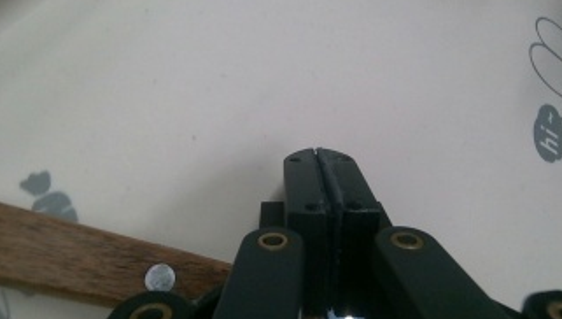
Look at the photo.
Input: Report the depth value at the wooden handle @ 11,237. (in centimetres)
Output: ~8.2 cm
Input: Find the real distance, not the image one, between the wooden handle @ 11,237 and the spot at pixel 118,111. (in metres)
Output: ~0.040 m
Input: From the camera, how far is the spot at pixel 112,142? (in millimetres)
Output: ~100 mm
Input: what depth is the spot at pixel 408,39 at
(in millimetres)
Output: ~158 mm
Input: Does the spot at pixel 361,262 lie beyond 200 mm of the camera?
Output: no
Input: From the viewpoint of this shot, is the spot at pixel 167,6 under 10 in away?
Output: yes
